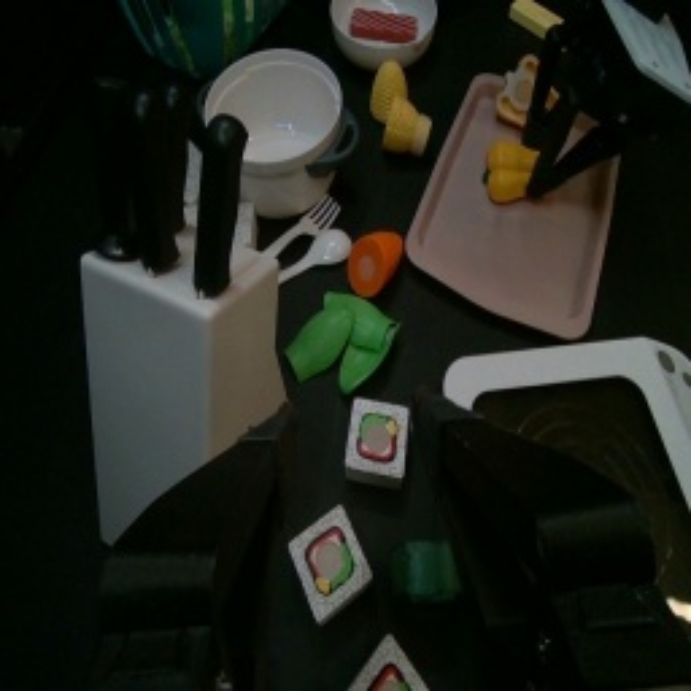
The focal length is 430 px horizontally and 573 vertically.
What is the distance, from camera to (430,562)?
223 millimetres

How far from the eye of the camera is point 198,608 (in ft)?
0.22

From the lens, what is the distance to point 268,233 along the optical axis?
1.186 feet

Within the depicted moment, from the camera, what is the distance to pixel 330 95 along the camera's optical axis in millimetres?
368

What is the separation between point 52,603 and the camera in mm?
255

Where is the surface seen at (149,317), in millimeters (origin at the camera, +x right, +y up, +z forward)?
(-85, 10, 181)

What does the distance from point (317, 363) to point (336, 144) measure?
0.14m

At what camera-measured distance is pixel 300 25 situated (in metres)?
0.49

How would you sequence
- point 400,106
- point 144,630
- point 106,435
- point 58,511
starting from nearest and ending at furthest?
point 144,630, point 106,435, point 58,511, point 400,106

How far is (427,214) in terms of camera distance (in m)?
0.36

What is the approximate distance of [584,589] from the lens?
0.07 meters

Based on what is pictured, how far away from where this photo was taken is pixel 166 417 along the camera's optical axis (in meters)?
0.20

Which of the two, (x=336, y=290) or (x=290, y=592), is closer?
(x=290, y=592)

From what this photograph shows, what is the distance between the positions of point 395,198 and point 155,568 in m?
0.34

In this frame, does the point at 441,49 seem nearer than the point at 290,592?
No

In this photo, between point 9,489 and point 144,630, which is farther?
point 9,489

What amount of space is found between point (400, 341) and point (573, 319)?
0.426ft

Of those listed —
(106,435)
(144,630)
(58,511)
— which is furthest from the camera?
(58,511)

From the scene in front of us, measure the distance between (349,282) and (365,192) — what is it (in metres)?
0.08

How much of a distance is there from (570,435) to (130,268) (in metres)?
0.27

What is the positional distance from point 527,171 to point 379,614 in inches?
11.60

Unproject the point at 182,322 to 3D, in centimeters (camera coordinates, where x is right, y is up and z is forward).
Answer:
(-6.9, 0.8, 17.8)

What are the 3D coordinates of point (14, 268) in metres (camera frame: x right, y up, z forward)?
(-0.281, 0.051, 0.354)
